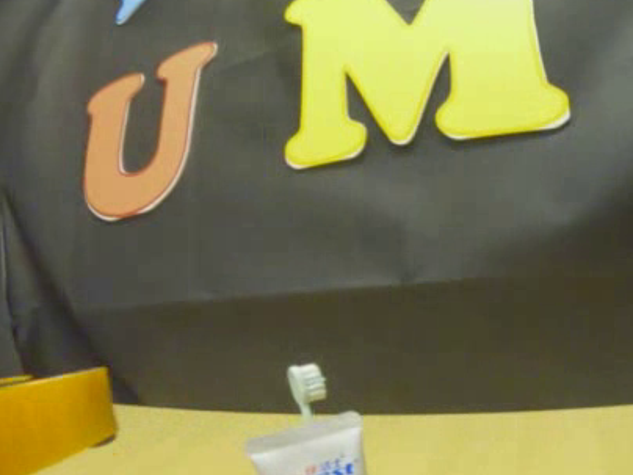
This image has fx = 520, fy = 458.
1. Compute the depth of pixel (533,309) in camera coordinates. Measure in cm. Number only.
47.6
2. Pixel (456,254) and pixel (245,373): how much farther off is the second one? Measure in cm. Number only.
12.7
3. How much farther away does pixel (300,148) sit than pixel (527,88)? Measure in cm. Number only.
13.7
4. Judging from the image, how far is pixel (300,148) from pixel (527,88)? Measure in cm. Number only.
28.2
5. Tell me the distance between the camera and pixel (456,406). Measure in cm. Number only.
52.2
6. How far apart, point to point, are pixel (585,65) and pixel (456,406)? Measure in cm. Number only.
46.2
